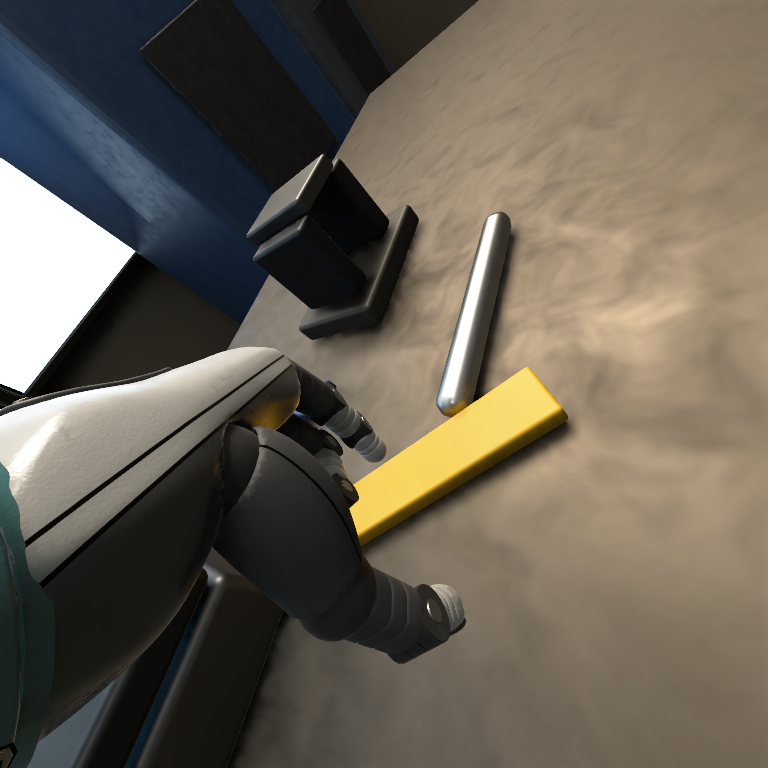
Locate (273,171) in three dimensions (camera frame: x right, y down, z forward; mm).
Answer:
(-409, -786, 1365)

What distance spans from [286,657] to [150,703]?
0.088 metres

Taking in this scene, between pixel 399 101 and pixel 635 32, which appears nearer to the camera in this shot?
pixel 635 32

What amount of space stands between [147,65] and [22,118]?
0.411 metres

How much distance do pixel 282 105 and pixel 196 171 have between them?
0.505 m

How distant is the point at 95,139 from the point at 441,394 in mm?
1419

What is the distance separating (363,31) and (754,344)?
105.77 inches

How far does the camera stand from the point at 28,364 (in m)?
1.343

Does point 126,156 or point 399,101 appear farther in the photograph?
point 126,156

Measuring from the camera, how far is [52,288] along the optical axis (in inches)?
55.45

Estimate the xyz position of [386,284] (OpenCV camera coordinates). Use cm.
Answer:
(0.3, -11.9, 44.0)

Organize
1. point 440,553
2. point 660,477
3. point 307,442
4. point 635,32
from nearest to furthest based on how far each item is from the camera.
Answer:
point 307,442 < point 660,477 < point 440,553 < point 635,32

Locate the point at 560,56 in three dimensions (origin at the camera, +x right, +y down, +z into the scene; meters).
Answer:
(0.234, -0.434, 0.489)

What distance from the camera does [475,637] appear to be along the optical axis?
20.7 centimetres

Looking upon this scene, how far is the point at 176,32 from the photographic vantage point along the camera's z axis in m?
1.145

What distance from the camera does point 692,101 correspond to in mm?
306

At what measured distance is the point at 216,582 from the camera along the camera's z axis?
0.880ft

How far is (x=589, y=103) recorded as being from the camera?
39.5cm

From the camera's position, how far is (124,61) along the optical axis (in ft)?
3.449

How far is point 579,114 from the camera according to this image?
396 millimetres

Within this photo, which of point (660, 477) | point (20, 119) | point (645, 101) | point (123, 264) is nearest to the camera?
point (660, 477)

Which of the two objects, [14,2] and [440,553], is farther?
[14,2]

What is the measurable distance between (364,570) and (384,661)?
0.182m
